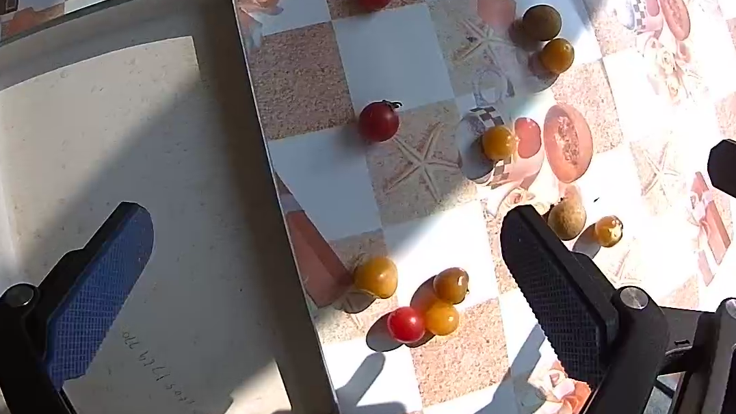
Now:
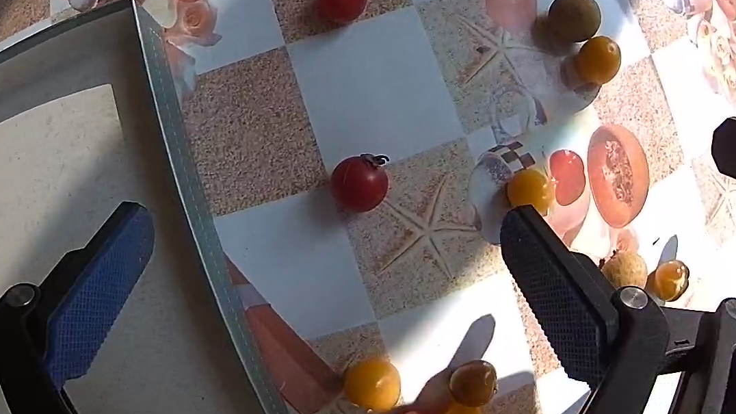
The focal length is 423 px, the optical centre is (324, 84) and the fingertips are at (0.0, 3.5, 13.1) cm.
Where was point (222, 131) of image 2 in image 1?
[280, 77]
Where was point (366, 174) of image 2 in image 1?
[385, 114]
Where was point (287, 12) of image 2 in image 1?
out of view
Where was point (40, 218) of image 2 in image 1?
[116, 138]
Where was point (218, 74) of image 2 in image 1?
[279, 36]
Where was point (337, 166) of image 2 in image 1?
[364, 109]
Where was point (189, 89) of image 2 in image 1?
[256, 46]
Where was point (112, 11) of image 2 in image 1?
out of view
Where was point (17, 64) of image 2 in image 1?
[107, 15]
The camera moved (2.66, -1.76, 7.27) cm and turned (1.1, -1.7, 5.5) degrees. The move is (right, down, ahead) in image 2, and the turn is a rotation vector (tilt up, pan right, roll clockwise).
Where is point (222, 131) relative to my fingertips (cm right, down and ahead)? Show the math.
In image 1: (280, 77)
Lens distortion: small
Corrected for the turn = (280, 77) rotated by (-1.1, 1.7, -5.5) degrees = (293, 89)
Parallax in x = 293 - 222 = 71 px
Pixels from centre = 293 - 324 = -31 px
Depth = (focal length * move right - pixels from centre * move ahead) / parallax = (423 * 2.66 - (-31) * 7.27) / 71 = (1125.18 - (-225.37)) / 71 = 1350.55 / 71 = 19.0 cm
Right of the camera = (x - centre x) * depth / focal length = (222 - 324) * 19.0 / 423 = -4.6 cm
Down from the camera = (y - centre y) * depth / focal length = (131 - 84) * 19.0 / 423 = 2.1 cm
Offset = (right, down, depth) - fingertips = (-4.6, 2.1, 19.0) - (0.0, 3.5, 13.1) = (-4.6, -1.4, 5.9) cm
Would closing now pinch that exact spot? no
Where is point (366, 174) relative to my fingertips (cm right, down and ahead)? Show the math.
In image 1: (385, 114)
Lens distortion: small
Corrected for the turn = (385, 114) rotated by (-1.1, 1.7, -5.5) degrees = (401, 116)
Parallax in y = 116 - 174 = -58 px
Pixels from centre = 116 - 84 = 32 px
Depth = (focal length * move down - pixels from centre * move ahead) / parallax = (423 * (-1.76) - 32 * 7.27) / (-58) = (-744.48 - 232.64) / (-58) = -977.12 / (-58) = 16.8 cm
Right of the camera = (x - centre x) * depth / focal length = (366 - 324) * 16.8 / 423 = 1.7 cm
Down from the camera = (y - centre y) * depth / focal length = (174 - 84) * 16.8 / 423 = 3.6 cm
Offset = (right, down, depth) - fingertips = (1.7, 3.6, 16.8) - (0.0, 3.5, 13.1) = (1.7, 0.1, 3.7) cm
Would closing now pinch that exact spot? no
